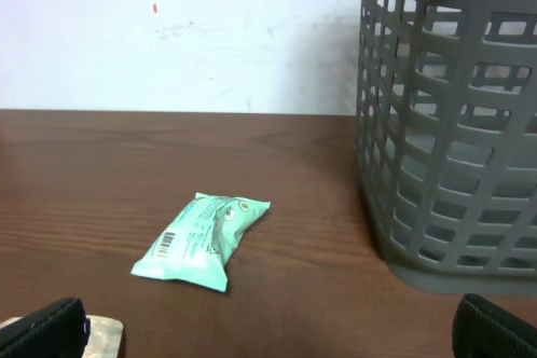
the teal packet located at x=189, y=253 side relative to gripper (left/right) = left
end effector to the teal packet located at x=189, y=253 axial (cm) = 17
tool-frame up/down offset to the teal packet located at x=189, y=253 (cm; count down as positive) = 10
